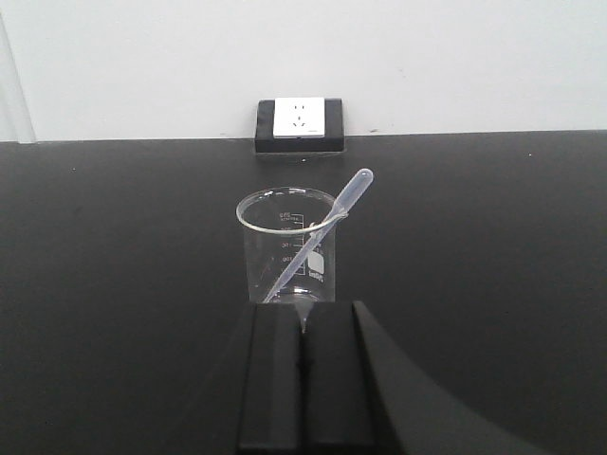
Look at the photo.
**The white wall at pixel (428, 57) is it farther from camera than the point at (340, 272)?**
yes

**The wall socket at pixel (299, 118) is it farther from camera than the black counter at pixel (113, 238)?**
yes

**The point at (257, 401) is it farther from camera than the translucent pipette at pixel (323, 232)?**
no

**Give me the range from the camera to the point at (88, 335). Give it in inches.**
14.9 inches

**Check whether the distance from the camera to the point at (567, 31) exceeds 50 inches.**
no

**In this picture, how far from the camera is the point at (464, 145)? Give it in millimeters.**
774 millimeters

